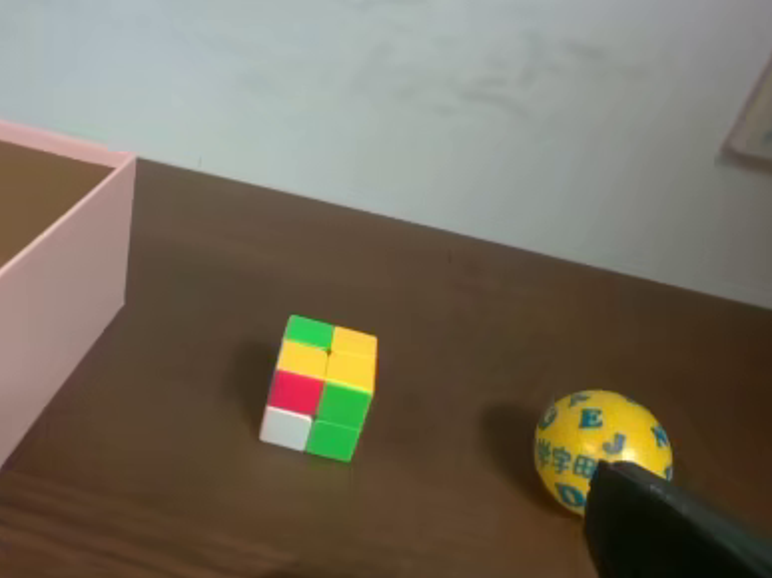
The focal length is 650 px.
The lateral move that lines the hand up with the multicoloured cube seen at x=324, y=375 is 1.4 centimetres to the right.
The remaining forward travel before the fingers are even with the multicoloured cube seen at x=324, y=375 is 19.2 centimetres.
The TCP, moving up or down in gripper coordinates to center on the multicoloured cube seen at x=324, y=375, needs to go 11.6 centimetres down.
